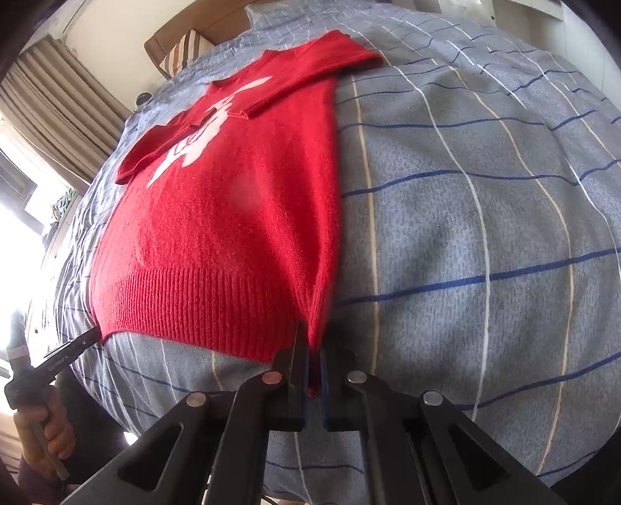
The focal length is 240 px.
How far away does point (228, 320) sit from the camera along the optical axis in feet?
0.371

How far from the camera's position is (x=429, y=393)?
0.205 feet

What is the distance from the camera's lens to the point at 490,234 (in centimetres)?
8.1

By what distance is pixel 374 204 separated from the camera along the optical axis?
4.25 inches

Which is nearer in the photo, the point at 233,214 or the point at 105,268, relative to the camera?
the point at 233,214

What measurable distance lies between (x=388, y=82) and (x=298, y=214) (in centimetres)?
15.5

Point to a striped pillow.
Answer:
(187, 51)

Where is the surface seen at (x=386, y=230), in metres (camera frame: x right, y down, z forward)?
(0.032, -0.010, 0.100)

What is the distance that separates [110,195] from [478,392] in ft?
2.028

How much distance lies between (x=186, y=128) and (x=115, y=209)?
0.569 feet

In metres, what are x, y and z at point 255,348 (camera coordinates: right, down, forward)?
(-0.026, 0.045, 0.106)

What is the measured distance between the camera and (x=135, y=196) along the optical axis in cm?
24.7

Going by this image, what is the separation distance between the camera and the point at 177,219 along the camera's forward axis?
157 mm

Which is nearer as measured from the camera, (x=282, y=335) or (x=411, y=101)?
(x=282, y=335)

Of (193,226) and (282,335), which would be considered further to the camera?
(193,226)

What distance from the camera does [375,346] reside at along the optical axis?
0.288 feet

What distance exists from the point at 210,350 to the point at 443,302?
0.114 m

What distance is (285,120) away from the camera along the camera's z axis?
17.2 cm
